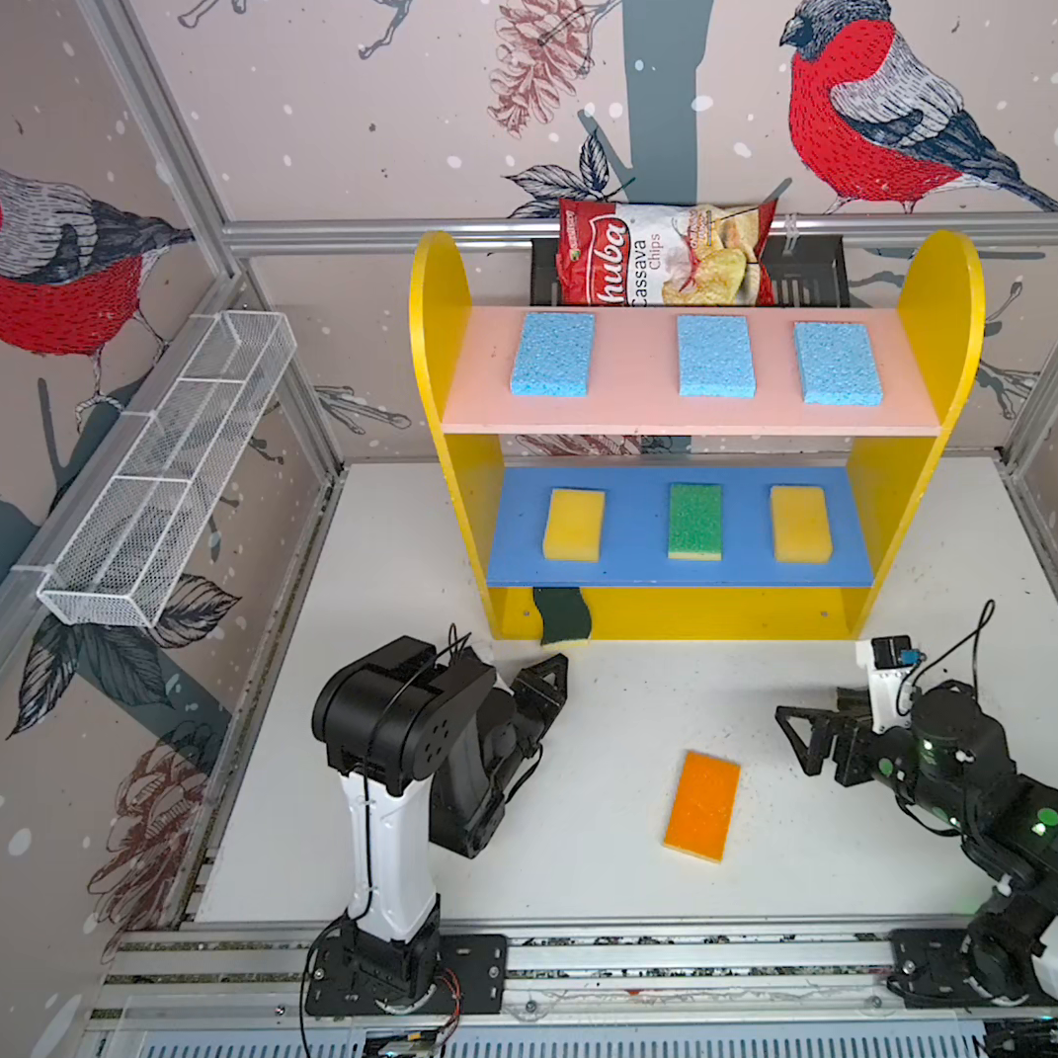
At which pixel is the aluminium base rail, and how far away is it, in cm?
(182, 1003), 75.6 cm
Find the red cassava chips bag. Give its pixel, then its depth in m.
(610, 254), 0.886 m
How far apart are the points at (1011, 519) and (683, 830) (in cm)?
73.2
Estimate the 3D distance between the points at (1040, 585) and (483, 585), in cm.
81.4
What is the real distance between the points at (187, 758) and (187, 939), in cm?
20.8
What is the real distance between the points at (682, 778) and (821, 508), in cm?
38.9
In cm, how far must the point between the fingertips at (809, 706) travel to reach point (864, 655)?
11.3
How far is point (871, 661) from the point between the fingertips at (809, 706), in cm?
11.5
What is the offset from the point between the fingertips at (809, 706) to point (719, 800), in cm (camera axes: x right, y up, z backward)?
-9.3, -12.5, -5.5
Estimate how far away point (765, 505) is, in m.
0.97
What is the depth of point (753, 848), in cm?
83.5
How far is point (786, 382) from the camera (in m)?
0.74
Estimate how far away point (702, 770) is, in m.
0.88
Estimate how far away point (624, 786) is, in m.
0.88
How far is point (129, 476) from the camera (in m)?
0.74
